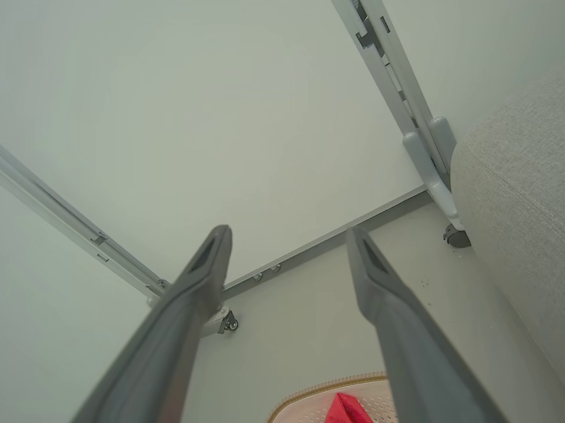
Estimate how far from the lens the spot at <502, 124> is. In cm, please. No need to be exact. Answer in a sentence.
Seen from the camera, the spot at <502, 124> lies at a depth of 36 centimetres.
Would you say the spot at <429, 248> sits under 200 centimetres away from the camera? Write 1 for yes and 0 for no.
1
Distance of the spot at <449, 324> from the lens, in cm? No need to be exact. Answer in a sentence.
From the lens, the spot at <449, 324> is about 56 centimetres away.
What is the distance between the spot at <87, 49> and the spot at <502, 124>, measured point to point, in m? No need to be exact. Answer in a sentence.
The Euclidean distance from the spot at <87, 49> to the spot at <502, 124> measures 0.84 metres.
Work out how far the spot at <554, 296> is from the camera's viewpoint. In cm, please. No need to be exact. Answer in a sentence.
From the lens, the spot at <554, 296> is about 25 centimetres away.
